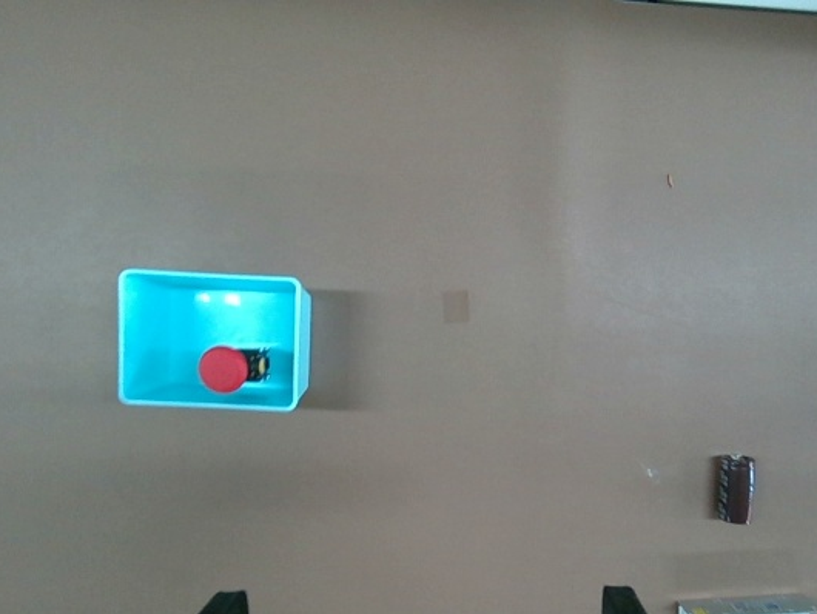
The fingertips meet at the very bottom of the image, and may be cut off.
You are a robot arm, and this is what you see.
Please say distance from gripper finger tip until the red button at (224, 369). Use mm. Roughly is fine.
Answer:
About 364 millimetres
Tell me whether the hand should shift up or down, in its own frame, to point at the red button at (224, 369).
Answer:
Up
